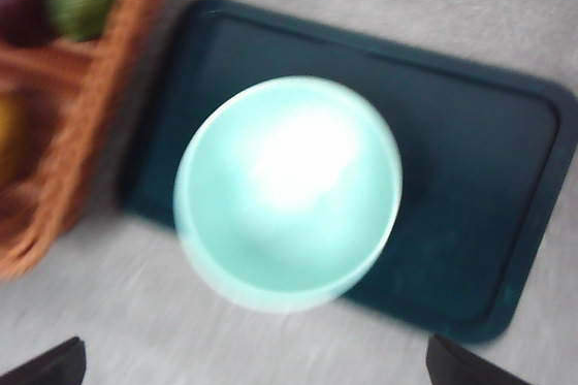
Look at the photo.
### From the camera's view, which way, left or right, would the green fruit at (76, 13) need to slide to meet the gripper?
right

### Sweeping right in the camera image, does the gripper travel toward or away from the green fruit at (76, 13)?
away from

